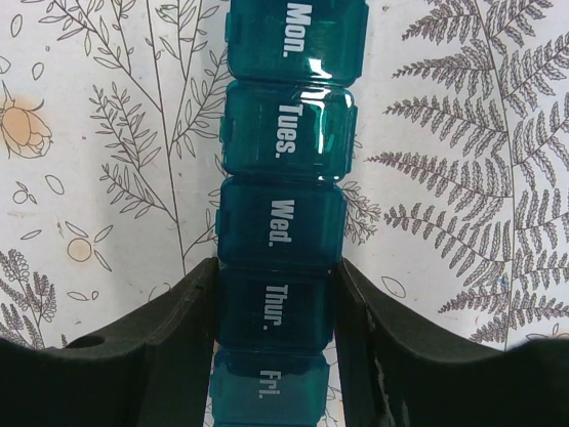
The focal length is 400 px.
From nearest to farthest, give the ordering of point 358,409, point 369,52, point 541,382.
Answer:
point 541,382 → point 358,409 → point 369,52

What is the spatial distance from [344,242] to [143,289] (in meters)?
0.079

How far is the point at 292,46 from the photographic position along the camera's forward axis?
0.380ft

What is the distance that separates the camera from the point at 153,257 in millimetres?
151

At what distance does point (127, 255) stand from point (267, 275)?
0.190ft

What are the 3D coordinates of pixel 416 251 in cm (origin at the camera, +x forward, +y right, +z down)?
(15.4, 5.0, 1.4)

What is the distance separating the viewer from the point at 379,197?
0.490 feet

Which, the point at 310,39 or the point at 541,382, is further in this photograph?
the point at 310,39

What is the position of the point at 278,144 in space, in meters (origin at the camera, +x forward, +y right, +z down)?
(0.121, -0.002, -0.021)

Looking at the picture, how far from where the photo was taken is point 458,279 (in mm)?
157

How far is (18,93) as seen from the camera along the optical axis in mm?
138

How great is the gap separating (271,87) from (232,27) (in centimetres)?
2.0

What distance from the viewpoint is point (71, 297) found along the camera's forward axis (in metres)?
0.153

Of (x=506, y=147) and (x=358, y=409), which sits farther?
(x=506, y=147)

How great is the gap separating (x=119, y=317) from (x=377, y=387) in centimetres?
11.2

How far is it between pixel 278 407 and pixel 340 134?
0.095 metres

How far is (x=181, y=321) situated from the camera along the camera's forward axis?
0.291 ft

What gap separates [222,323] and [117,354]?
72mm

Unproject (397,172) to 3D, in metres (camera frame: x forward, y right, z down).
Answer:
(0.148, 0.041, -0.015)

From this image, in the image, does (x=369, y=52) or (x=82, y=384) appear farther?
(x=369, y=52)

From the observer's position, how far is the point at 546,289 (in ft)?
0.521

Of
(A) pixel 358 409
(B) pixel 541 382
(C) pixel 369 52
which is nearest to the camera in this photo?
(B) pixel 541 382

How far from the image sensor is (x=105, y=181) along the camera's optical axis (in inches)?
5.71
